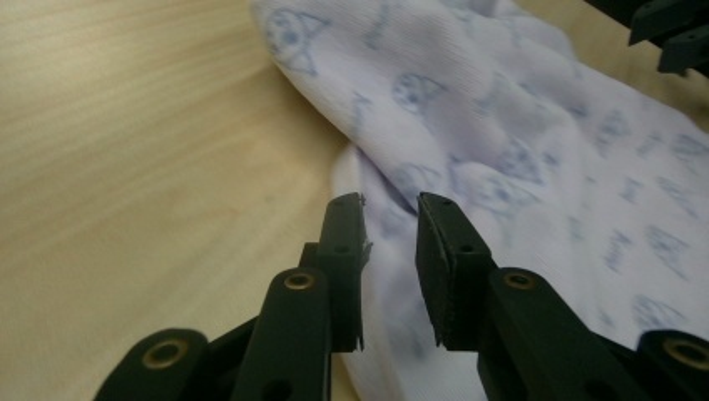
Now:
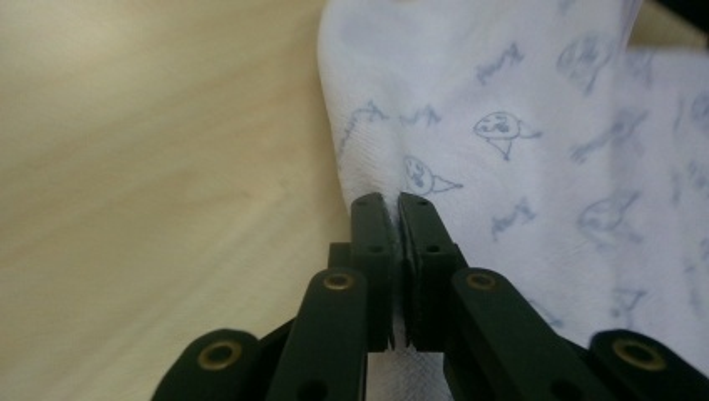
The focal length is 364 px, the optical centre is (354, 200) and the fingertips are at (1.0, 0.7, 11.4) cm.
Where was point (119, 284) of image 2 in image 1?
[115, 296]
